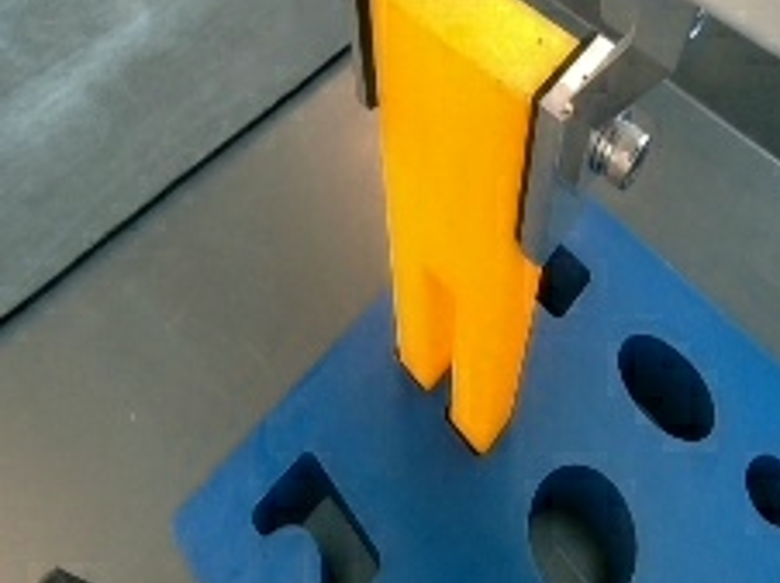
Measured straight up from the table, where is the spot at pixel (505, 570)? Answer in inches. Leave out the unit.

1.9

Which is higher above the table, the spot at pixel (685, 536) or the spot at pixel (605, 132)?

spot at pixel (605, 132)

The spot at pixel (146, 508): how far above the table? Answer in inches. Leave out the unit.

0.0

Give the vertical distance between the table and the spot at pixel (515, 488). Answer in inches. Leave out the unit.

1.9

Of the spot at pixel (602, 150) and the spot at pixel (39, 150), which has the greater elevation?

spot at pixel (602, 150)

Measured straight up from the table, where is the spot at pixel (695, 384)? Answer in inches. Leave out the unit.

1.7

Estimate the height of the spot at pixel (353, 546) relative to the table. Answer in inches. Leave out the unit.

0.0

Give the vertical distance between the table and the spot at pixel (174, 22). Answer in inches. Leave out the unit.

1.9

